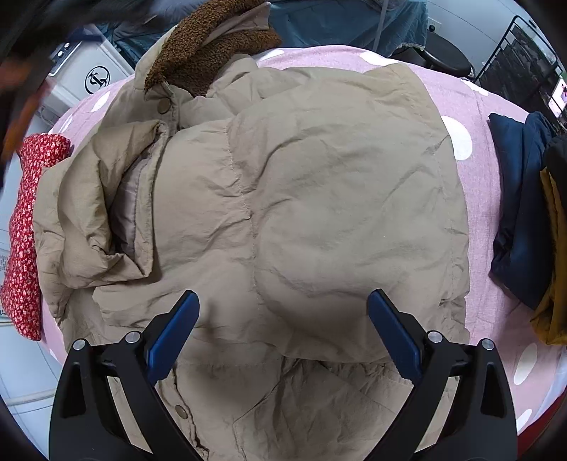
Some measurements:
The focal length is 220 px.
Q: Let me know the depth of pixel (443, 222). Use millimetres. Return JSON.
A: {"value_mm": 123}
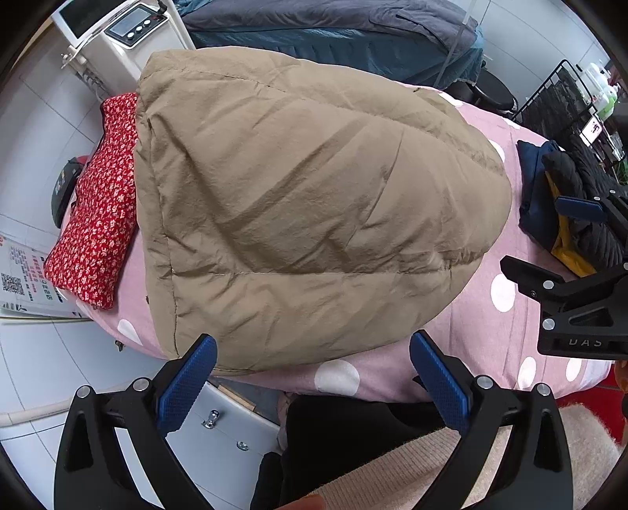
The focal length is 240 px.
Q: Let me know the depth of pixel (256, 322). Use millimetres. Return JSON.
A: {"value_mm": 154}
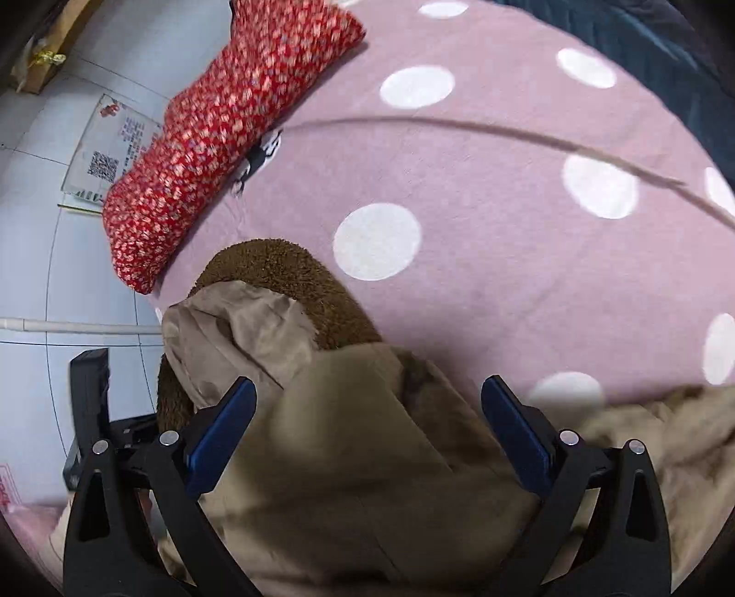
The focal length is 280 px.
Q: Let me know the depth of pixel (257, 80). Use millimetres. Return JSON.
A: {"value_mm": 224}
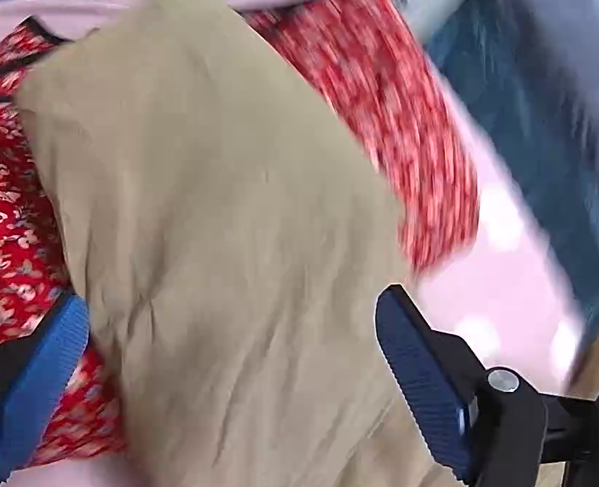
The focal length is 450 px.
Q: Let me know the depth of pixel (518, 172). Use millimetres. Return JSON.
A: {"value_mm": 1093}
